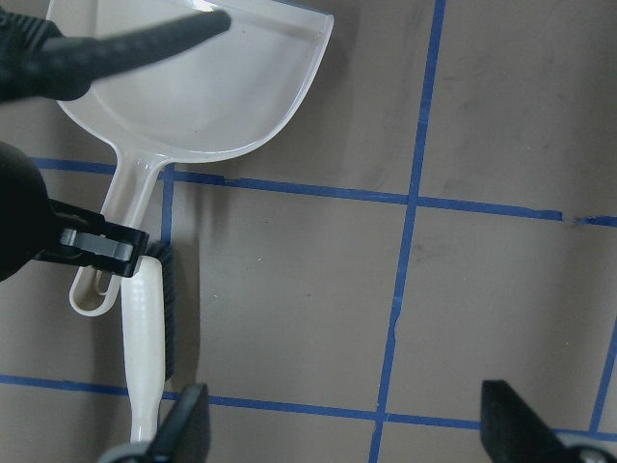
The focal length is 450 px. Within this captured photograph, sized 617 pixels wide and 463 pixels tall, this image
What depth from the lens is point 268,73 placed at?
1.395 ft

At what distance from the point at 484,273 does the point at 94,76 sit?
395mm

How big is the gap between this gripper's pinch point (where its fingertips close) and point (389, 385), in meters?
0.349

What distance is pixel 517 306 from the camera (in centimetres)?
46.7

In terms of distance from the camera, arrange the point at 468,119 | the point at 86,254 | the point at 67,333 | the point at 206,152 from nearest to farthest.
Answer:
1. the point at 86,254
2. the point at 206,152
3. the point at 468,119
4. the point at 67,333

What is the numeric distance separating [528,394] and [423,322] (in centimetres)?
14.5

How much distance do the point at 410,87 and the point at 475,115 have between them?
0.229 feet

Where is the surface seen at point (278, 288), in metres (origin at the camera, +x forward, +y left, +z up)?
(0.464, 0.038, -0.063)

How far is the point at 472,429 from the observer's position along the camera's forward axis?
0.492m

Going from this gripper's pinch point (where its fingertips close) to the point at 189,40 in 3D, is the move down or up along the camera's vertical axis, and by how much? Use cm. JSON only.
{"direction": "up", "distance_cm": 15.6}

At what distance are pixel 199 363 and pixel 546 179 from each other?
15.97 inches

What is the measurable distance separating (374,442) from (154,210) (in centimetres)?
34.5

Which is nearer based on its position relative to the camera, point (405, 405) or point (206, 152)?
point (206, 152)

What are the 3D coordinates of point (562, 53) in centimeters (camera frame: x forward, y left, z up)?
(42.3, -23.7, 16.7)

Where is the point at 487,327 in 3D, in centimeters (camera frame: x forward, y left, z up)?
(47.1, -18.3, -10.5)

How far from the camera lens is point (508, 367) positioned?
0.479 metres

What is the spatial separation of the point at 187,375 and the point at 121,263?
0.805 feet

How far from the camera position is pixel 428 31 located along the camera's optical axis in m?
0.419

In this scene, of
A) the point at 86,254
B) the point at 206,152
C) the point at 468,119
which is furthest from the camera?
the point at 468,119

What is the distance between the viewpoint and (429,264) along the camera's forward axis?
1.507ft

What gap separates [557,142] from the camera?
0.437 metres

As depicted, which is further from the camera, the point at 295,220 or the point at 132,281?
the point at 295,220

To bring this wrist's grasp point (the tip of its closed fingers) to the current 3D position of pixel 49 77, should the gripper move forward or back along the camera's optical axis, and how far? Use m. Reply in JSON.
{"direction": "forward", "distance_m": 0.038}

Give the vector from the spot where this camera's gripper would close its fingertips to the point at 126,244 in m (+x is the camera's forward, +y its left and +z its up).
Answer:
(0.118, 0.127, 0.050)

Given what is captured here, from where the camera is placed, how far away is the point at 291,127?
435 millimetres

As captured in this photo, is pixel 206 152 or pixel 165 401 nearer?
pixel 206 152

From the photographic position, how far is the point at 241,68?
424mm
